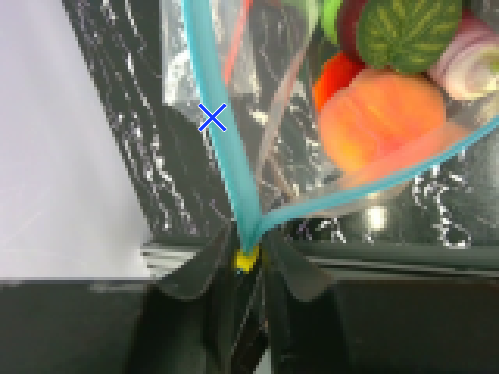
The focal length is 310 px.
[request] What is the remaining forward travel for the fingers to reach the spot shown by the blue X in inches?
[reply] about 0.9 inches
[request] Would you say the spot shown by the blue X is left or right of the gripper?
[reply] left
